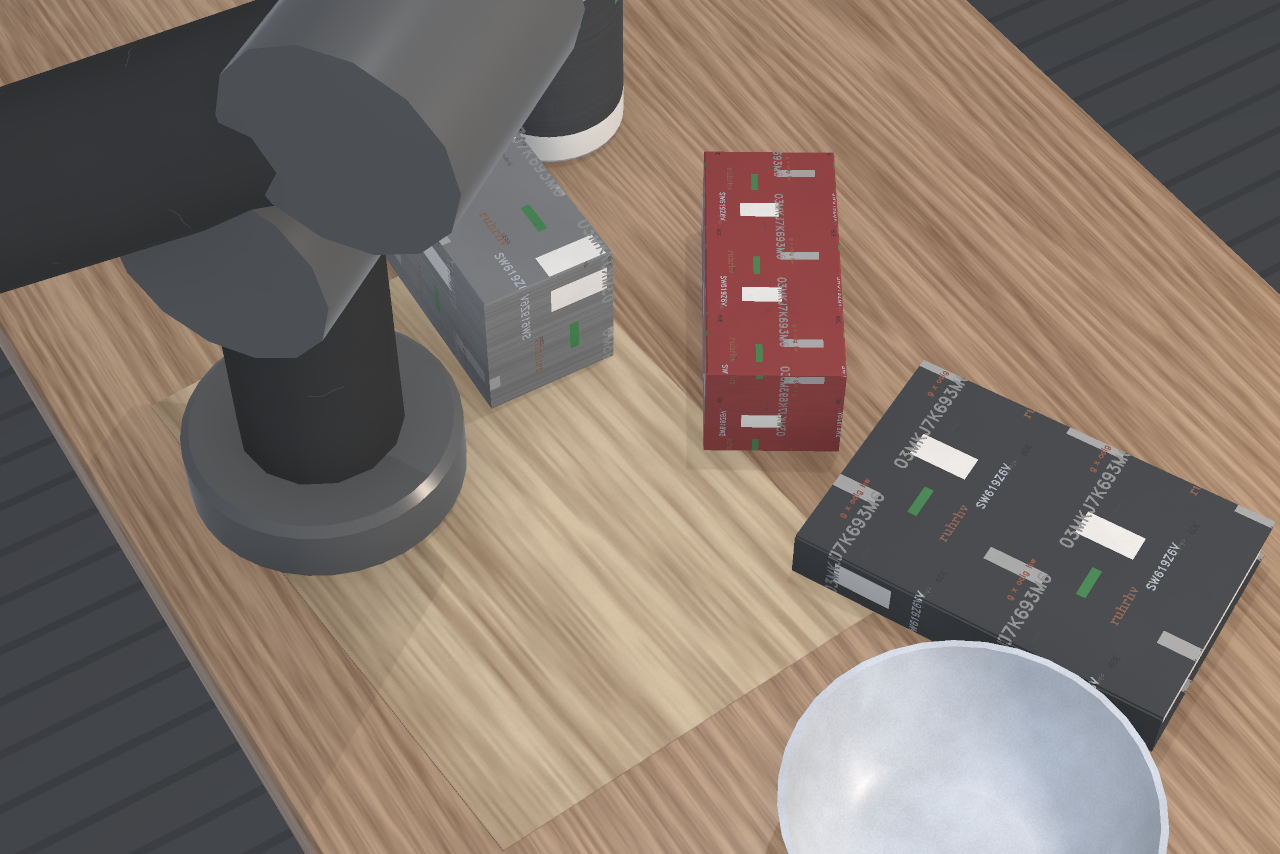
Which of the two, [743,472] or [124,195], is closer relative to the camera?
[124,195]

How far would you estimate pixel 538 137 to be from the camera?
117.8 centimetres

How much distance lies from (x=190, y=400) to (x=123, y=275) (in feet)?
0.398

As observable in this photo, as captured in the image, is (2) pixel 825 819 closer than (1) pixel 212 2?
Yes

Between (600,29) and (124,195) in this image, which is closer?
(124,195)

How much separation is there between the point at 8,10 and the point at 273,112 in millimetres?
511

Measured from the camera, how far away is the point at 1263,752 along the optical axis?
0.982m

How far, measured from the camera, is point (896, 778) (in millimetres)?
966

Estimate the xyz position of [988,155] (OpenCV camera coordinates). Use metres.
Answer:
(0.176, -0.137, 1.200)

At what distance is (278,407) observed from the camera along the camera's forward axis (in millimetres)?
984

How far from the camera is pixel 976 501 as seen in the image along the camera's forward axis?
1.030 meters

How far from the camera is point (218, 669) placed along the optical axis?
1.006 metres

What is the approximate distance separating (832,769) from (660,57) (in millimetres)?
448

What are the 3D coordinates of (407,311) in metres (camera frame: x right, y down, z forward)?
(-0.111, -0.055, 1.132)

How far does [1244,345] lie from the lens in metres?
1.121

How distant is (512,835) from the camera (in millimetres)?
956
